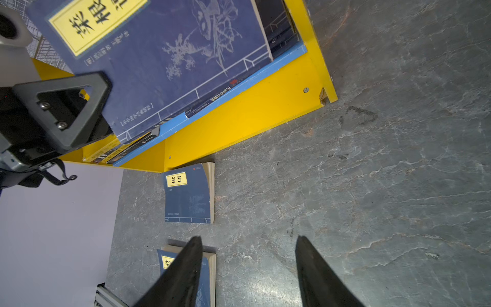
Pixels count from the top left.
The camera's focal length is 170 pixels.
**A robot must accept the correct claim about distance to the camera. Which does it accept: the pale-yellow label located at (87, 19) is nearer or the navy book located at (190, 181) is nearer?**
the pale-yellow label is nearer

**Which way should the camera pan to push the pale-yellow label located at (87, 19) out of the frame as quickly as possible: right or left?**
right

**In 'the pale-yellow label located at (87, 19) is ___ the camera than the navy book located at (190, 181)', which phrase, closer to or farther from, would make the sentence wrong?**
farther from

